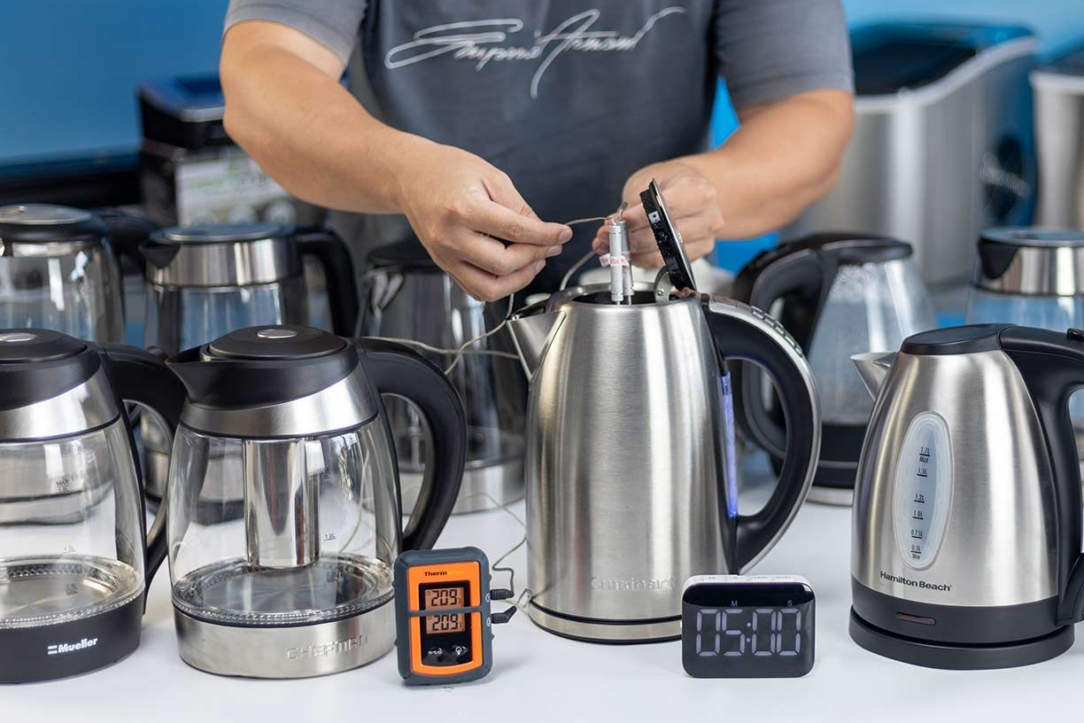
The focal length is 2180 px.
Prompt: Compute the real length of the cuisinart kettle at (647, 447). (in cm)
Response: Roughly 30.4 cm at its longest.

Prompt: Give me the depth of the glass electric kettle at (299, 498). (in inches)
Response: Close to 57.4 in.

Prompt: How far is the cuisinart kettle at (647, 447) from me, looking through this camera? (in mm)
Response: 1457 mm or so.

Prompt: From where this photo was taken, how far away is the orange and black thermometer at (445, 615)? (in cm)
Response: I'd estimate 142.4 cm.

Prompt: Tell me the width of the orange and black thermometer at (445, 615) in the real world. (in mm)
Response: Around 74 mm, I'd say.

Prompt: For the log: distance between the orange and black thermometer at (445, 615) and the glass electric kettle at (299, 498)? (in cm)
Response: Roughly 13.0 cm.

